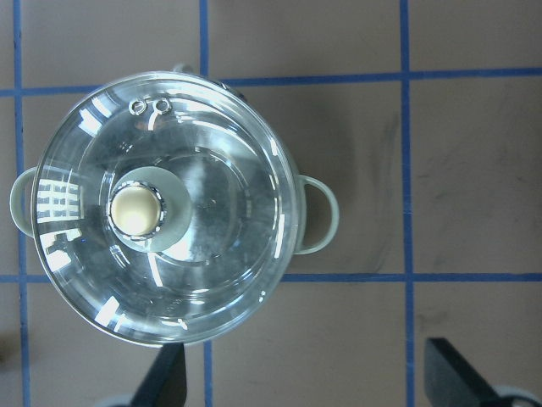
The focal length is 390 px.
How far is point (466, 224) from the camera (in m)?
0.459
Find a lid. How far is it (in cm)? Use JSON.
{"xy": [166, 216], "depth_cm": 30.3}
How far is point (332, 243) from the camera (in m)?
0.472
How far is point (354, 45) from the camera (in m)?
0.464
